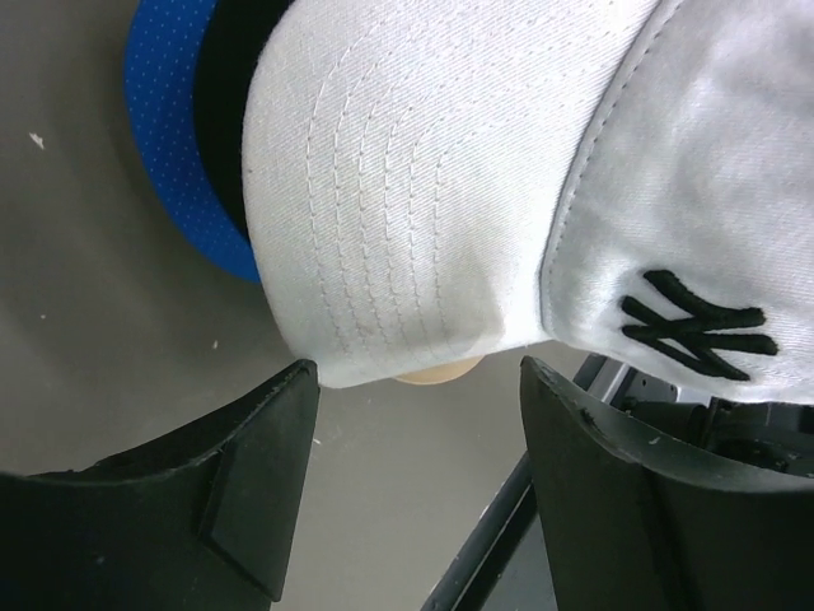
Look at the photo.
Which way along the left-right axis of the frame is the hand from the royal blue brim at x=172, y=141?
Right.

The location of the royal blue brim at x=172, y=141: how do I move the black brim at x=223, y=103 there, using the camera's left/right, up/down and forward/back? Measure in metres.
Left by 0.023 m, down by 0.008 m and forward by 0.013 m.

